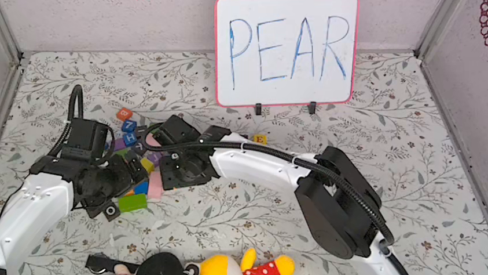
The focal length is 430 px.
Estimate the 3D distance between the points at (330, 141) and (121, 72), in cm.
58.6
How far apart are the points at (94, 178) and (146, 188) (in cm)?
29.1
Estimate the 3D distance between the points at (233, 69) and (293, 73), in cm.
15.3
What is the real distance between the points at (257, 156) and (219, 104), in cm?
45.0
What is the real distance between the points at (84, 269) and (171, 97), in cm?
46.9
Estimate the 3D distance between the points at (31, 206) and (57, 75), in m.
0.70
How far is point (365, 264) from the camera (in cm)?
59.2
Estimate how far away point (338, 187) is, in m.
0.63
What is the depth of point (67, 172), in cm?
62.0
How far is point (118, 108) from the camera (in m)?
1.12
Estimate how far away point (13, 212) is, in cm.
52.6
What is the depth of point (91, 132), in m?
0.70
